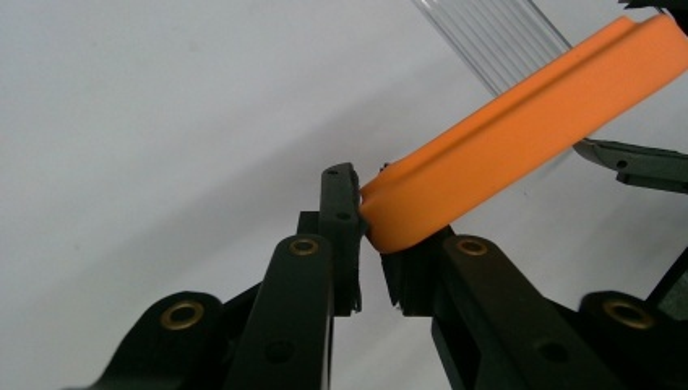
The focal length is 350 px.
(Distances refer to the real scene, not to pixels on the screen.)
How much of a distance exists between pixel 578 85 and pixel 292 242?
0.076 meters

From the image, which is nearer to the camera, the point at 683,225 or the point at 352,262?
the point at 352,262

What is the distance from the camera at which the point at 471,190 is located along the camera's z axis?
0.087 metres

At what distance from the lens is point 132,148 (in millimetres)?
227

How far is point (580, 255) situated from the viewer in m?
0.274

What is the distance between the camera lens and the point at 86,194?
215 millimetres

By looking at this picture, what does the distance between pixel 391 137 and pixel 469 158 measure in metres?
0.183

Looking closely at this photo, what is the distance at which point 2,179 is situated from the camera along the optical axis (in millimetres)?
208

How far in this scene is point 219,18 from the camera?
0.262 metres

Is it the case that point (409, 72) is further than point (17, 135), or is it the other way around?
point (409, 72)

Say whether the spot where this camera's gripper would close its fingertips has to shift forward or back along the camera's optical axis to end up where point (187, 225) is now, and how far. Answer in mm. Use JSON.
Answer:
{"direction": "forward", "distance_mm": 111}

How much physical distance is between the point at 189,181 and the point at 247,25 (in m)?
0.128

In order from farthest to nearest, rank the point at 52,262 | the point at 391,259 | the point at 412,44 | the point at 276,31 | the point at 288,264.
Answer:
the point at 412,44
the point at 276,31
the point at 52,262
the point at 391,259
the point at 288,264

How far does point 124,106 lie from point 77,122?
2.9 cm

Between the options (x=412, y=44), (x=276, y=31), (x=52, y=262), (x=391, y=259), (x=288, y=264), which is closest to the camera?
(x=288, y=264)

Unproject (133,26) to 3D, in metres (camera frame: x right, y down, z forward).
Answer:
(-0.149, -0.119, 0.247)

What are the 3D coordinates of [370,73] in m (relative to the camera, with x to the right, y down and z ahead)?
(0.021, -0.095, 0.277)

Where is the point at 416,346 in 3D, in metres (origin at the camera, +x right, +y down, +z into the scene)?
(0.048, 0.100, 0.232)

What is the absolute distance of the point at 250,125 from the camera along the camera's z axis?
24.7cm

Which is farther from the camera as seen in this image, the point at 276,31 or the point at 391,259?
the point at 276,31

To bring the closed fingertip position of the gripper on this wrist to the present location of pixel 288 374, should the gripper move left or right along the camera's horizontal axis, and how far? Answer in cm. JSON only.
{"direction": "left", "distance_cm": 1.7}

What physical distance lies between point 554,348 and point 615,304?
21 millimetres

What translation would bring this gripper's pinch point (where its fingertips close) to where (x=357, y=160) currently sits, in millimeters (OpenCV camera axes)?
(0, -27, 145)

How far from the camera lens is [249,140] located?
0.244m

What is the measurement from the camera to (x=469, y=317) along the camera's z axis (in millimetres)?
64

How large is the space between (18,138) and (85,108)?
0.133ft

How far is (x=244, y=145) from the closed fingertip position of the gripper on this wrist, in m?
0.157
